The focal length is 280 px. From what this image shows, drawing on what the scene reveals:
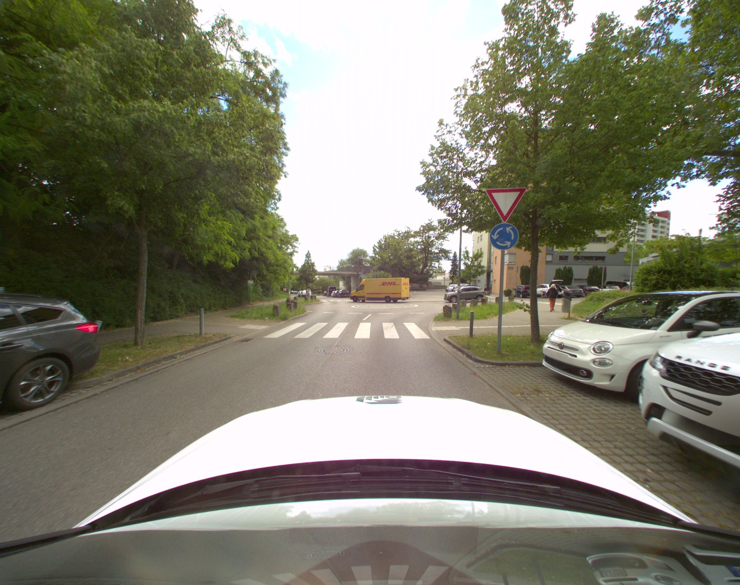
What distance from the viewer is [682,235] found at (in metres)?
20.4

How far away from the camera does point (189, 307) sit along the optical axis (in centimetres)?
1338

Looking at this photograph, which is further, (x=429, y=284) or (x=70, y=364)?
(x=429, y=284)

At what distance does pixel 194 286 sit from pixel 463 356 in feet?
43.5

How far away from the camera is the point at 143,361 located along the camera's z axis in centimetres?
537

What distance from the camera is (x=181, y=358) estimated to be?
240 inches

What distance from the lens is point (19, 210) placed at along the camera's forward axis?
5344 millimetres

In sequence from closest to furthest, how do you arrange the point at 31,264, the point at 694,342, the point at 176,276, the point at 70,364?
the point at 694,342 < the point at 70,364 < the point at 31,264 < the point at 176,276

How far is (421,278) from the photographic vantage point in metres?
61.8

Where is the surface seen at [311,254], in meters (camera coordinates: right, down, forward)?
(-9.53, -5.30, 41.18)

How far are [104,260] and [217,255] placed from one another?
456 centimetres

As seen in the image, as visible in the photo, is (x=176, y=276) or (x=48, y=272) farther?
(x=176, y=276)

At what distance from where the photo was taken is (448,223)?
8.56 m

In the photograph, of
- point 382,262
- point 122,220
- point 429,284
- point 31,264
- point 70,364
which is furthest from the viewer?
point 429,284

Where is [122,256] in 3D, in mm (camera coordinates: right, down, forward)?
(-9264, -1248, 10162)

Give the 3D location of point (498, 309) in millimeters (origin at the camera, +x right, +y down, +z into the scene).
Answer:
(7333, 1080, 16450)

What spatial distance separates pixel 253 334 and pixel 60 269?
18.7 ft

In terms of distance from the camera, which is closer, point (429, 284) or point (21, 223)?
point (21, 223)

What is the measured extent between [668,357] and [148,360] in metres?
7.66

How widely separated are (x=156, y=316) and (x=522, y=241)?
1354 centimetres

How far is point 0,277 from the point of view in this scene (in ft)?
21.1

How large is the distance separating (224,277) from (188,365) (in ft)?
50.0

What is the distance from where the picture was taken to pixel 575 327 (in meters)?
4.60
